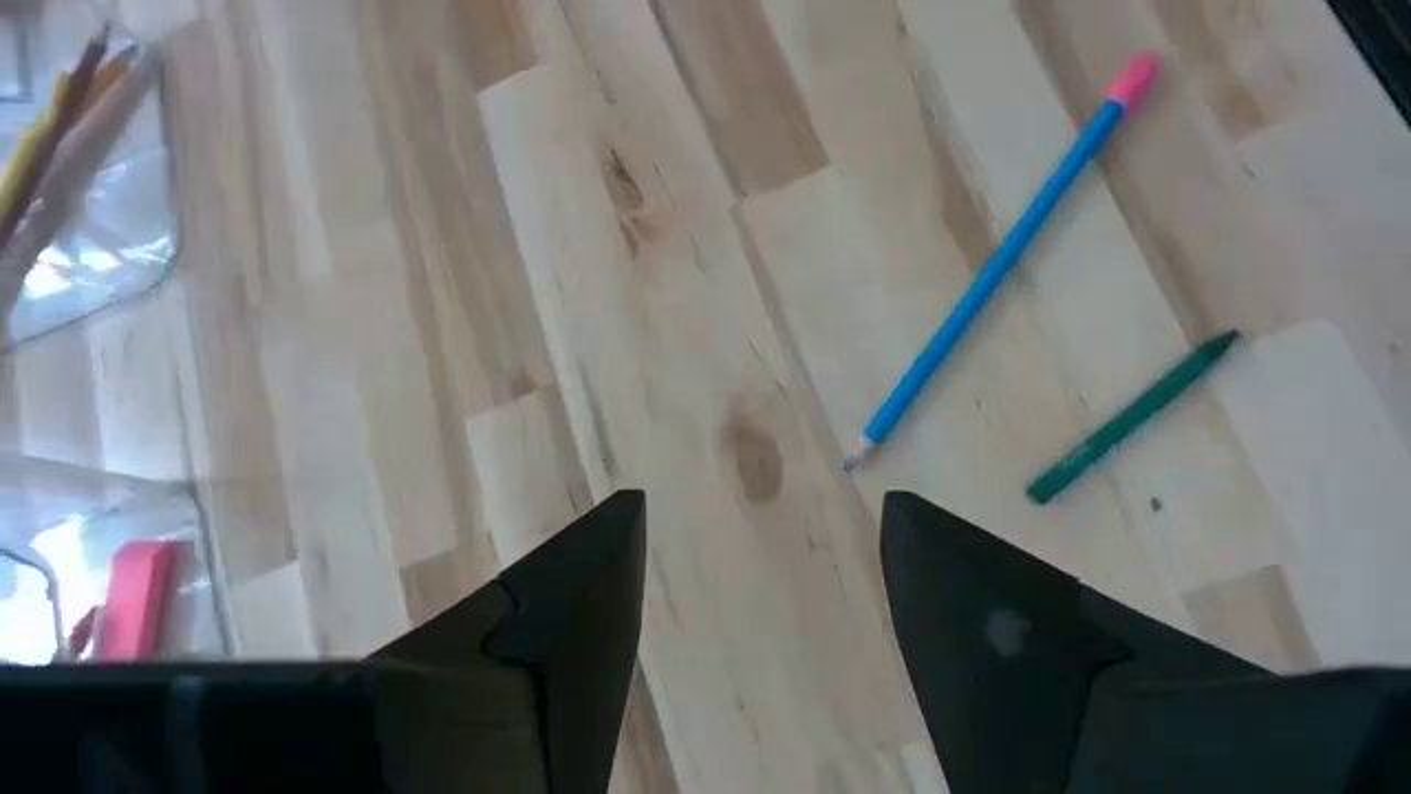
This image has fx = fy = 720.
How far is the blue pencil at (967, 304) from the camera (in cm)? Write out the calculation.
Physical size ≈ 18.9 cm
Edges: (845, 468), (1154, 55)
Size in the image = √((1154 − 845)² + (468 − 55)²) = 516 px
Depth = focal length × physical size / size in the image = 720 × 18.9 / 516 = 26.4 cm
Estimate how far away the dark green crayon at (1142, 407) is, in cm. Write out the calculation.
Physical size ≈ 8.9 cm
Edges: (1031, 499), (1236, 331)
Size in the image = √((1236 − 1031)² + (499 − 331)²) = 265 px
Depth = focal length × physical size / size in the image = 720 × 8.9 / 265 = 24.2 cm
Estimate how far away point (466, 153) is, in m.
0.322
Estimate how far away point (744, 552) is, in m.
0.264
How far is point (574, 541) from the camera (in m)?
0.086
